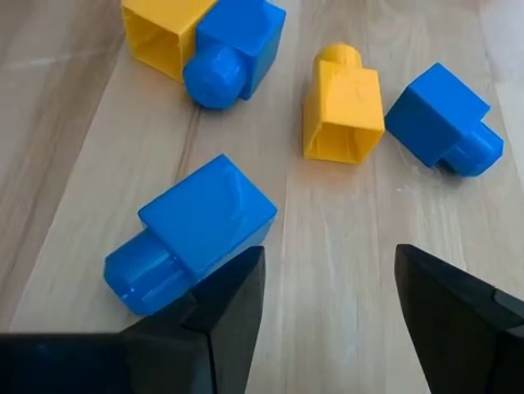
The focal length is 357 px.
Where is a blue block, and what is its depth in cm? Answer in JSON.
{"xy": [193, 236], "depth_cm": 12.0}
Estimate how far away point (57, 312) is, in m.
0.126
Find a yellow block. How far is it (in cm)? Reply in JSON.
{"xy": [342, 104], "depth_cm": 16.1}
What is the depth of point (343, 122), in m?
0.156
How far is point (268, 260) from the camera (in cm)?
15.3
